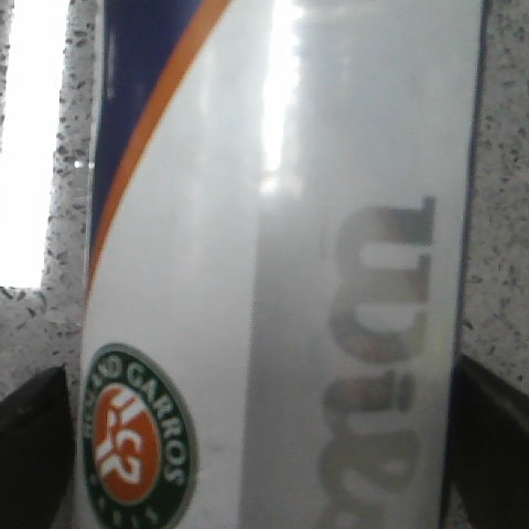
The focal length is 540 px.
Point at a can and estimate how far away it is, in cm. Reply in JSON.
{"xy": [278, 204], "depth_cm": 7.2}
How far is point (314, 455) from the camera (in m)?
0.075
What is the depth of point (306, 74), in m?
0.071
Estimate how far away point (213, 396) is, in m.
0.075
